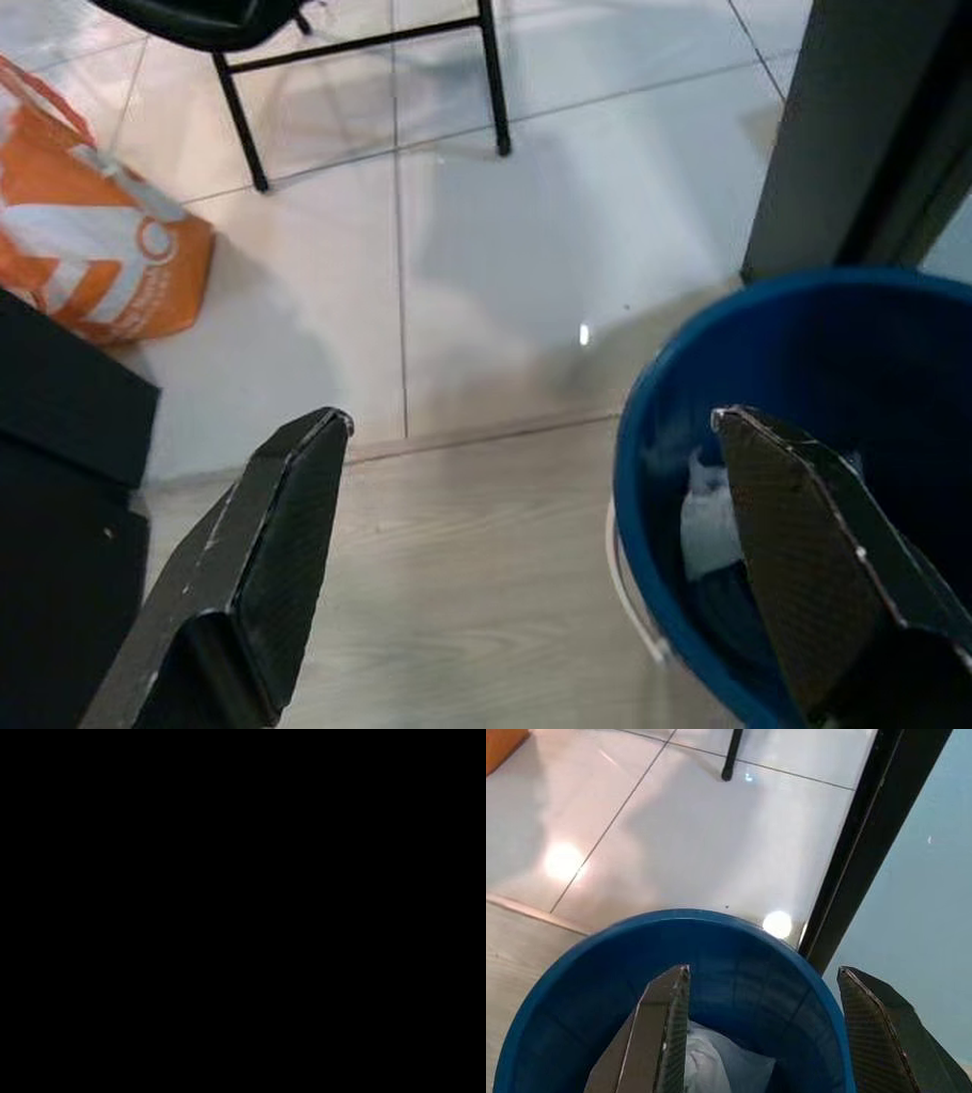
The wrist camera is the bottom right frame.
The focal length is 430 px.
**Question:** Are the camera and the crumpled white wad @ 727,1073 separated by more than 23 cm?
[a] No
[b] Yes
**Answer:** [b]

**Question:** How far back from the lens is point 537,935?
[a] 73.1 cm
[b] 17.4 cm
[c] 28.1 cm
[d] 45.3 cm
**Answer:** [a]

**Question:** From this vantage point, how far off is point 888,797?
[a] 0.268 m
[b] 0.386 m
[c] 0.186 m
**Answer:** [a]

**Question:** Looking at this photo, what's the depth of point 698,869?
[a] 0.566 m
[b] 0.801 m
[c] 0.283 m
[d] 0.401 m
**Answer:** [b]

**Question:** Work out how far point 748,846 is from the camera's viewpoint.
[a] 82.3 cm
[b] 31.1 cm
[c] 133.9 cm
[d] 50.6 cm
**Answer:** [a]

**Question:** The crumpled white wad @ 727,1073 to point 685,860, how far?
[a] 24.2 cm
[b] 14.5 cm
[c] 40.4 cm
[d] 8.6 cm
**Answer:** [c]

